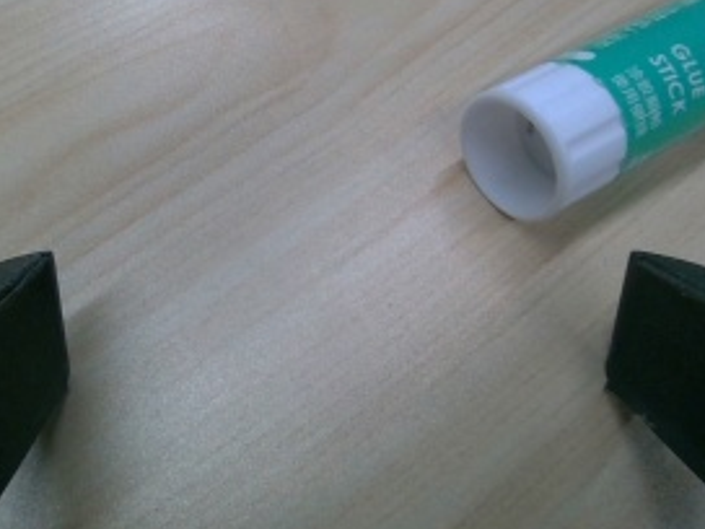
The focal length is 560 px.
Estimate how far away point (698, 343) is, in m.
0.067
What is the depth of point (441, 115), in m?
0.126
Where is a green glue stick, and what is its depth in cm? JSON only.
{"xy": [576, 120], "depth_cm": 9.3}
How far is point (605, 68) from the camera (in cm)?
9.7
